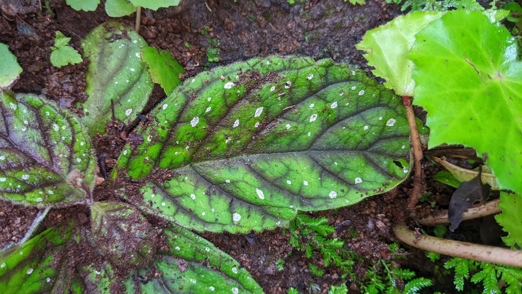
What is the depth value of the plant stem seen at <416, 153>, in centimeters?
The camera is 13.8 cm from the plant stem seen at <416, 153>.

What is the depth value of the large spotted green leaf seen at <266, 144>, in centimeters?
The camera is 14.6 cm from the large spotted green leaf seen at <266, 144>.

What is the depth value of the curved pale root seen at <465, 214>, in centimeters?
The camera is 14.8 cm from the curved pale root seen at <465, 214>.

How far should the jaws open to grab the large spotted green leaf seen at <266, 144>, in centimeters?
Probably around 6.9 cm.

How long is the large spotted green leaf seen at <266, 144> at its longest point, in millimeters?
That's around 121 mm.

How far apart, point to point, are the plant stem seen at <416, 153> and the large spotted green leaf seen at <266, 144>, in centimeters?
~6.1 cm

